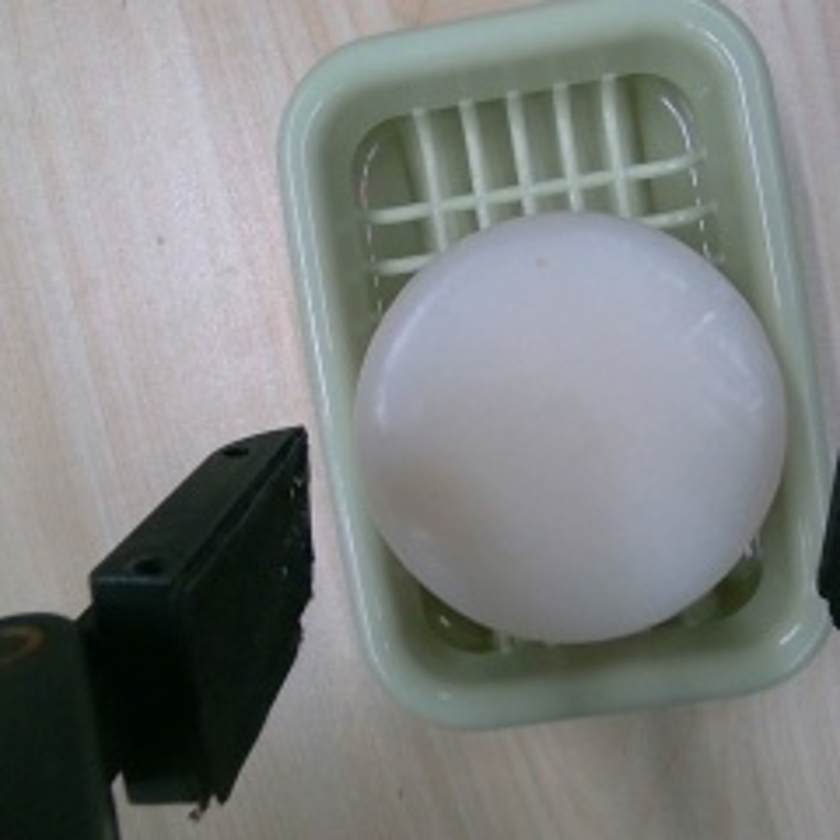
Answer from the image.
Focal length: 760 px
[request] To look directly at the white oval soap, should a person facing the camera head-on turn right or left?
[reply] left
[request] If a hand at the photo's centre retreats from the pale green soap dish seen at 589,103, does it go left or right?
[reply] left
